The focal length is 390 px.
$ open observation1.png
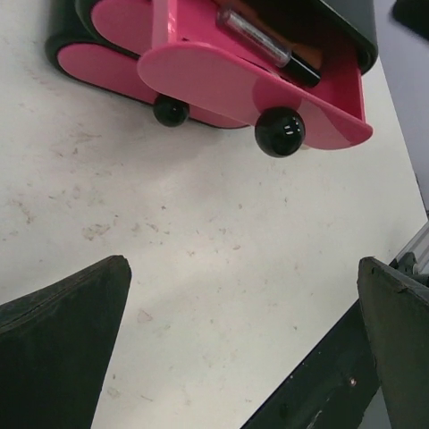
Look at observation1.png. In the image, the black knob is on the right.
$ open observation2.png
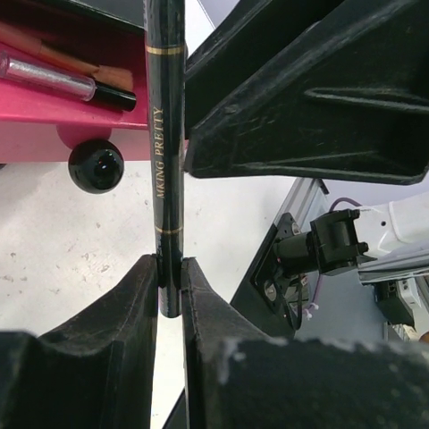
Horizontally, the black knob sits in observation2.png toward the left.
